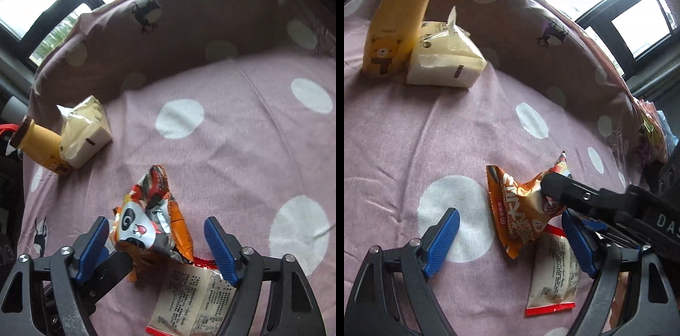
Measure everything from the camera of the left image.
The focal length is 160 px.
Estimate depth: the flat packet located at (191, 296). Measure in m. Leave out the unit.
0.097
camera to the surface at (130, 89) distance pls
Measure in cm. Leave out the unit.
29.1
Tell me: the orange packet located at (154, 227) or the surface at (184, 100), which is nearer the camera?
orange packet located at (154, 227)
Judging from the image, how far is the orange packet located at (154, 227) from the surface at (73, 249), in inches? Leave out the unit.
2.0
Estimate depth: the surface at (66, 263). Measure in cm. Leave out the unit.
5.6
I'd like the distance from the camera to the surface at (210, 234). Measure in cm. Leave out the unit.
9.8
